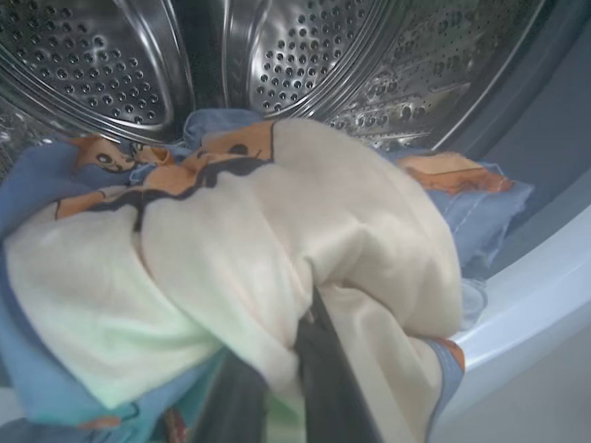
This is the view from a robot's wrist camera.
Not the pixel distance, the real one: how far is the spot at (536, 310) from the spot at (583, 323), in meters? 0.028 m
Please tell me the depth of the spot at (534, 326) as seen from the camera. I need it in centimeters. 18.7 cm
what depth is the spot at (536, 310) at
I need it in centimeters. 18.5 cm
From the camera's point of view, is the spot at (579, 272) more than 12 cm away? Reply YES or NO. YES
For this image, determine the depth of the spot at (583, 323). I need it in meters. 0.183 m
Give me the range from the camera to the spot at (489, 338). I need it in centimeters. 19.4 cm
